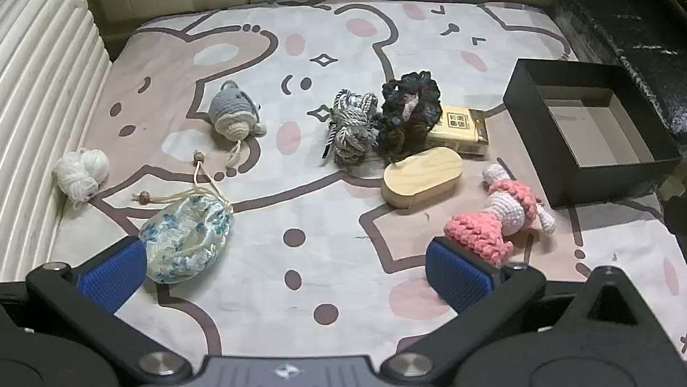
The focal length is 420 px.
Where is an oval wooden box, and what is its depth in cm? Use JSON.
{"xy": [423, 179], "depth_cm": 40.8}
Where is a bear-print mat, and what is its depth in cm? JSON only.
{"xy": [299, 45], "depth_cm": 59.4}
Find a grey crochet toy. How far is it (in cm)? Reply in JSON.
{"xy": [233, 113], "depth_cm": 46.1}
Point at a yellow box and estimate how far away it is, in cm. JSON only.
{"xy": [460, 127], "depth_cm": 44.5}
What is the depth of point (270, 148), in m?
0.476
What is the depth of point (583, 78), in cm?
48.0
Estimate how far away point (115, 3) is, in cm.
64.9
